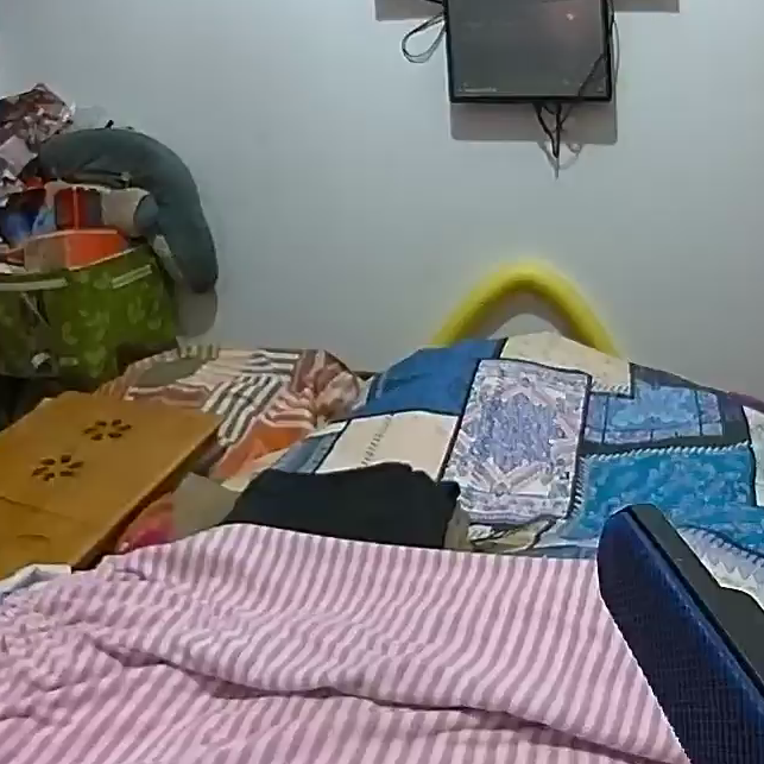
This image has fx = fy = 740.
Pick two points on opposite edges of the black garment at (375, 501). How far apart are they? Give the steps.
Real size ≈ 22.9 cm
Opposite edges: (248, 487), (454, 510)
Size in the image = √((454 − 248)² + (510 − 487)²) = 207 px
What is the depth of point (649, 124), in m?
1.558
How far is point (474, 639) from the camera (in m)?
0.479
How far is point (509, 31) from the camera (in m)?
1.563
